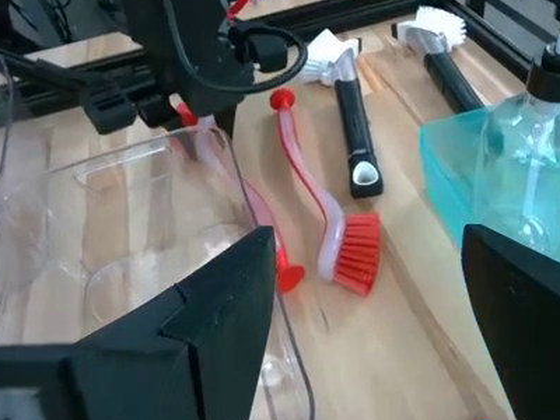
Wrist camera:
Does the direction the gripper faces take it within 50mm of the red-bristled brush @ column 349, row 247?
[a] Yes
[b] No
b
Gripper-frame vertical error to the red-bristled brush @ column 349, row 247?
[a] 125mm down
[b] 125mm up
a
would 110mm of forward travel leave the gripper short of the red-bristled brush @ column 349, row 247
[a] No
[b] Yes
b
